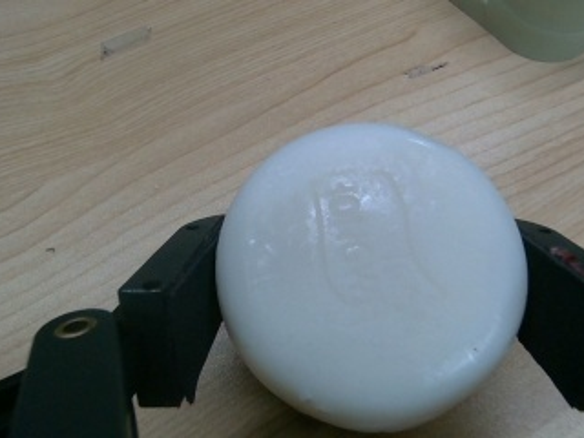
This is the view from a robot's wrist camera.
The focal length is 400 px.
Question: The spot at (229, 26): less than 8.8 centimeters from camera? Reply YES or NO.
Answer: NO.

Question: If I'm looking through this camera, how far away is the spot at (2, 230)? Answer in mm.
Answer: 137

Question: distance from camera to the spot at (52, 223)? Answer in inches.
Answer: 5.4

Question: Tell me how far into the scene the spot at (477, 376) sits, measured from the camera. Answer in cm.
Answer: 6.7

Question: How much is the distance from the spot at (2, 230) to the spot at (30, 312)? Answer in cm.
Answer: 3.2

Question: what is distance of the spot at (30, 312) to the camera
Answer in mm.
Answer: 125

